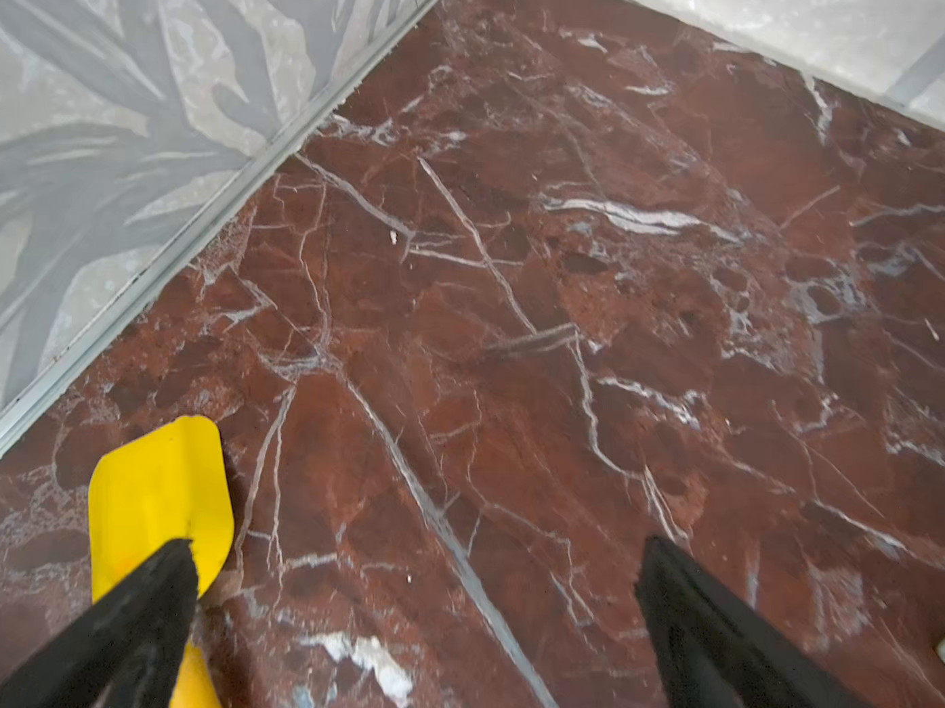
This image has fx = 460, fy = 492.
### How big is the sideways gap from the hand to the yellow shovel at pixel [158, 484], and which way in cm? Format: JSON Use signs: + is left.
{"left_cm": 12.5}

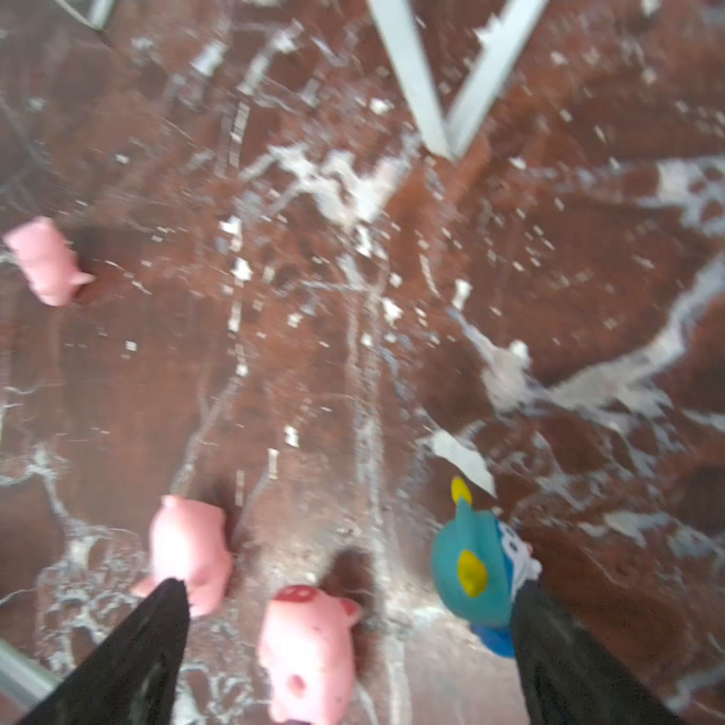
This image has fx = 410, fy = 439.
### How big is the sideways gap from the hand to the teal-hatted figurine at pixel [476, 566], and which way in cm? Format: JSON Positive means left.
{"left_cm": -3.7}

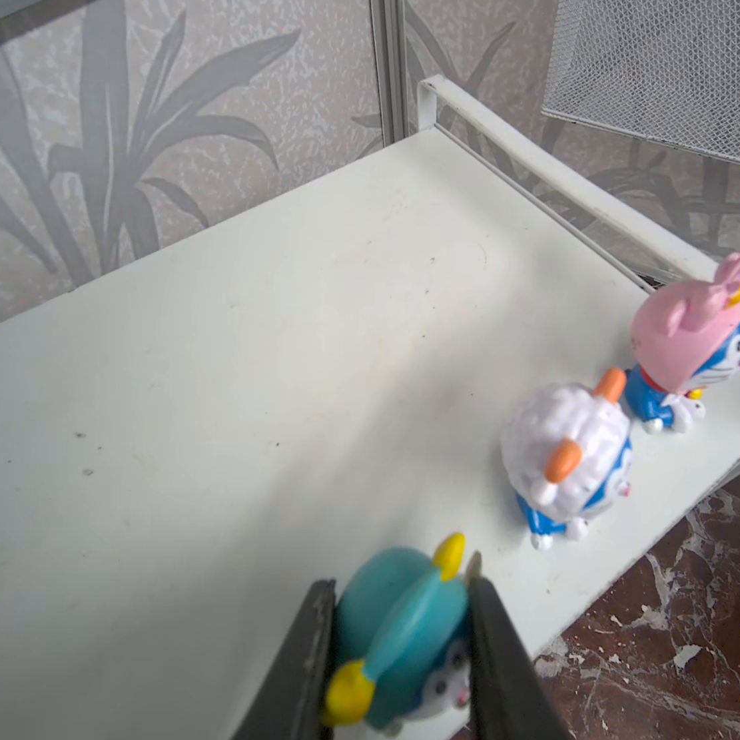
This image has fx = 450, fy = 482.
### How big is the sideways gap from the hand to the pink-hat figurine at pixel [682, 347], and which way in cm? Format: JSON Use signs: + is left.
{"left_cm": -7.1}

